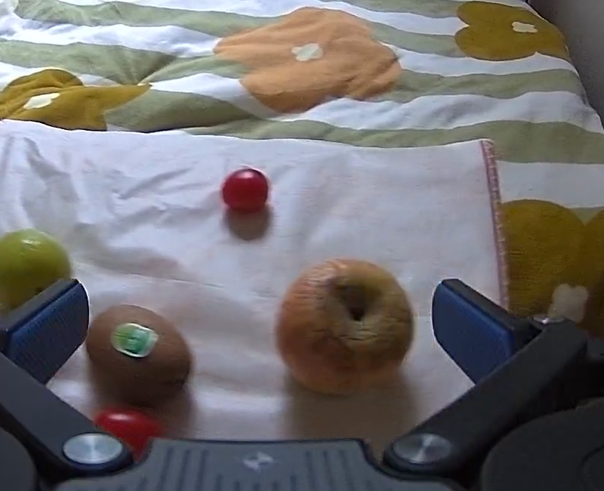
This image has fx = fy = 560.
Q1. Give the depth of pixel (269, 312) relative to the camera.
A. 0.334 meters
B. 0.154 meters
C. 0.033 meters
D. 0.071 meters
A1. A

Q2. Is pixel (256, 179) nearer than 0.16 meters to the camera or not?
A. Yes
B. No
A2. B

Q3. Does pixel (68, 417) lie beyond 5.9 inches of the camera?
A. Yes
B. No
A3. B

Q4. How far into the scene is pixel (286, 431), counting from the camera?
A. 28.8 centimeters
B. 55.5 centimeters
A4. A

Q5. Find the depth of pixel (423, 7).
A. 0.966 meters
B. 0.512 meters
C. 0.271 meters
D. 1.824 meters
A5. A

